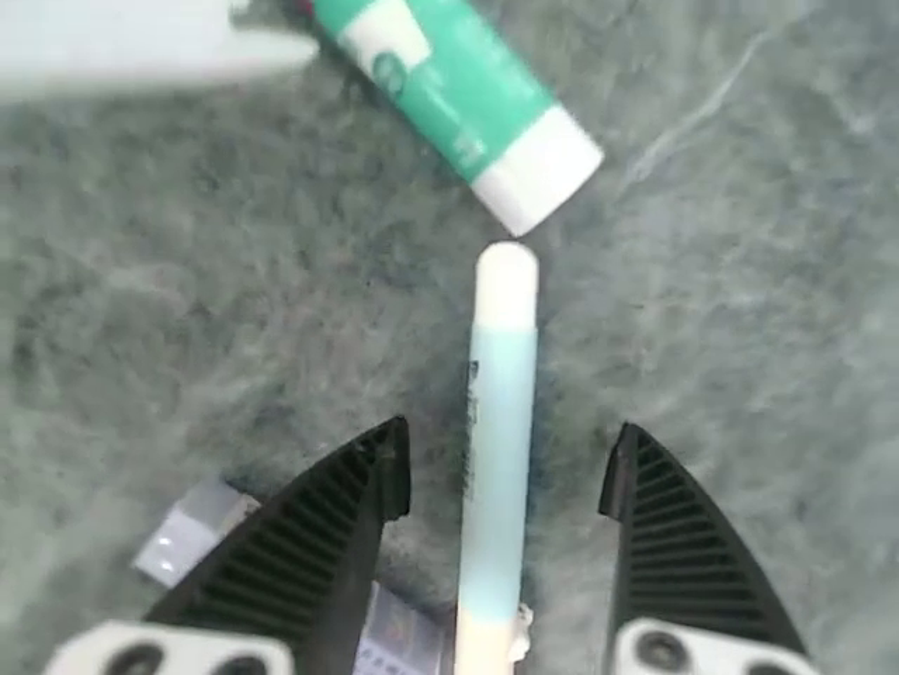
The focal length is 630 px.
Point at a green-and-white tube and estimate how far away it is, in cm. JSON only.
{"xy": [450, 85], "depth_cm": 10.1}
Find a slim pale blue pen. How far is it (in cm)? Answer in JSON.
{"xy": [500, 409], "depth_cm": 11.6}
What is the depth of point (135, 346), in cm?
12.3
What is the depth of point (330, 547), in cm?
9.4
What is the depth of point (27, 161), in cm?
11.8
